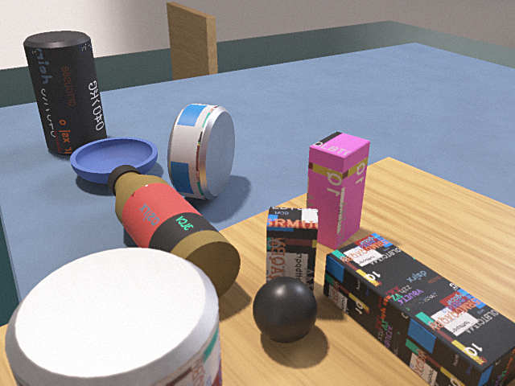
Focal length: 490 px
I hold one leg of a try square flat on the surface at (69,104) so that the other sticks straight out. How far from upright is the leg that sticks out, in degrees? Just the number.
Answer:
90
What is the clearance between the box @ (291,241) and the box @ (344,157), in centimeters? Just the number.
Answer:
4.2
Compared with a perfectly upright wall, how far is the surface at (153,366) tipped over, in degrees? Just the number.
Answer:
45
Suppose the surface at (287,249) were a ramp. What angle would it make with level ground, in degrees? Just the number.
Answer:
90
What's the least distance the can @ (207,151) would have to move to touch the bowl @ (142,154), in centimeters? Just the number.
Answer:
4.1
